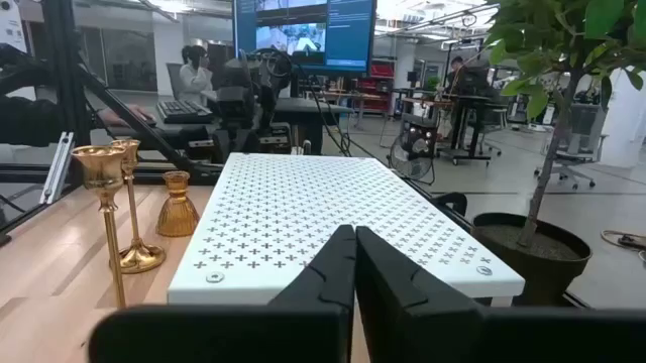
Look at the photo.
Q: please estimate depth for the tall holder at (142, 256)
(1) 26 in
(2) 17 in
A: (2)
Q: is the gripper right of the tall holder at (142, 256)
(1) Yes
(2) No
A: (1)
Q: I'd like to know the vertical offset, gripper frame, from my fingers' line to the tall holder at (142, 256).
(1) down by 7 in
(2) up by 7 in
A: (1)
